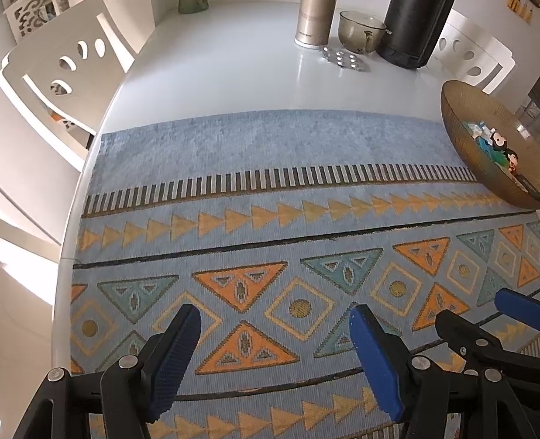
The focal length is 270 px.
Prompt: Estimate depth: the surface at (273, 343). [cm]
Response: About 20 centimeters

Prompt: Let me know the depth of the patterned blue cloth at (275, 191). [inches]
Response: About 11 inches

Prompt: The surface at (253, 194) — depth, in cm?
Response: About 27 centimeters

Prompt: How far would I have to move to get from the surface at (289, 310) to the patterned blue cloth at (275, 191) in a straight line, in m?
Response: About 0.12 meters

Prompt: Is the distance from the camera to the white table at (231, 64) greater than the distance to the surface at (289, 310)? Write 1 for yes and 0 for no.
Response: 1

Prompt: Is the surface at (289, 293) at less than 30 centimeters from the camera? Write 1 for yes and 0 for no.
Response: 1

